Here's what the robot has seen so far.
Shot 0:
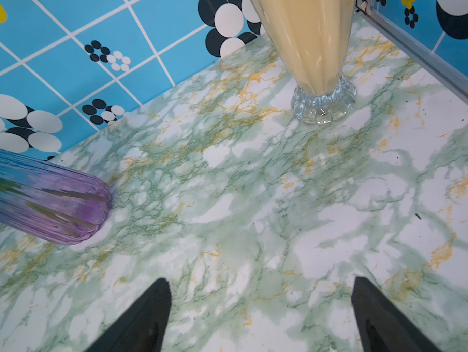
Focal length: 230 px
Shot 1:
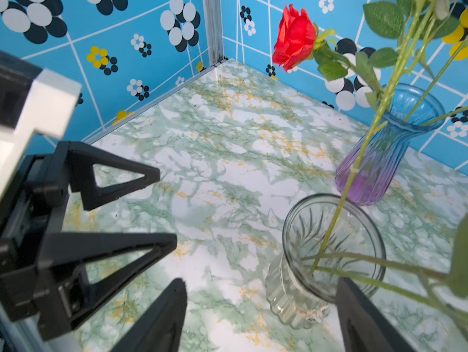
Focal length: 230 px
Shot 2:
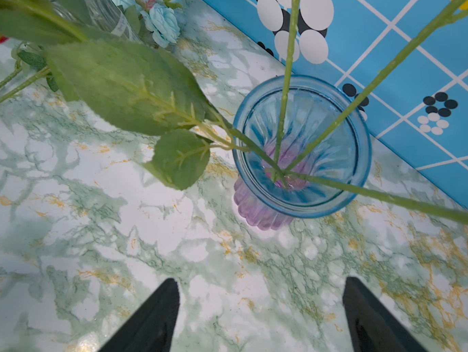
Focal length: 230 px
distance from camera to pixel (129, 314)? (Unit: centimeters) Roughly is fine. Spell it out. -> Thirty-three centimetres
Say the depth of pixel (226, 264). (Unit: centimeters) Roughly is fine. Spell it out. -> Thirty-five centimetres
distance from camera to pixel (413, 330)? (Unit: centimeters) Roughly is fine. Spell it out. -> Thirty-three centimetres
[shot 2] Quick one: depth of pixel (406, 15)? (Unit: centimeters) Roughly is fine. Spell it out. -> Twenty-four centimetres
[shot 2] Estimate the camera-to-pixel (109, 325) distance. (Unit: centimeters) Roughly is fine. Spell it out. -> Thirty-three centimetres
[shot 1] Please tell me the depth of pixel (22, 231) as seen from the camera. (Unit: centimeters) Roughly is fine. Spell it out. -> Seventeen centimetres
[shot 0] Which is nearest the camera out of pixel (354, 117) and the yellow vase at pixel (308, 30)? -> The yellow vase at pixel (308, 30)
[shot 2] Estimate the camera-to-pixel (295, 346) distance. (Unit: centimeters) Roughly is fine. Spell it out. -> Thirty-three centimetres
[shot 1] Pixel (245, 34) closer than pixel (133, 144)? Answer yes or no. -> No
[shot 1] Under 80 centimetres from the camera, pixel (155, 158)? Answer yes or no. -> Yes
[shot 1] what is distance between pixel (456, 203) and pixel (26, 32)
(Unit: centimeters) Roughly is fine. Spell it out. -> Ninety-four centimetres
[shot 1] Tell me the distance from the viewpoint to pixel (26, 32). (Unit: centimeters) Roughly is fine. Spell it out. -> Forty-three centimetres
